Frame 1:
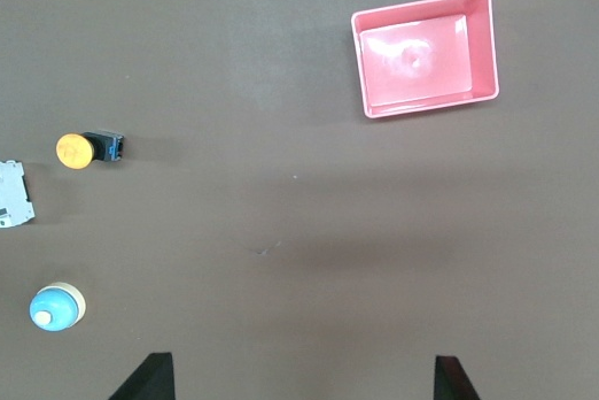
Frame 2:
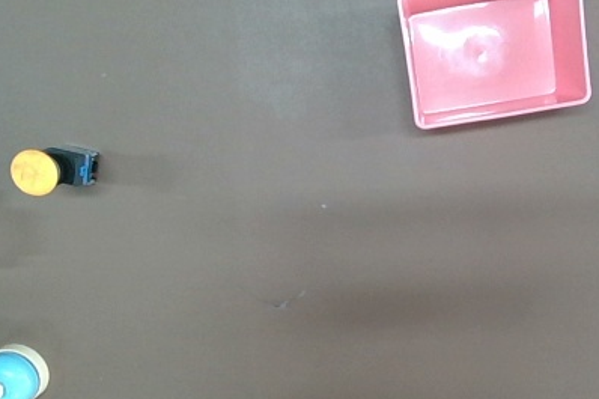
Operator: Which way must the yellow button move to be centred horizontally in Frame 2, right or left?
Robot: Right
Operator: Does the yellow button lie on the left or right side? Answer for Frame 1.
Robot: Left
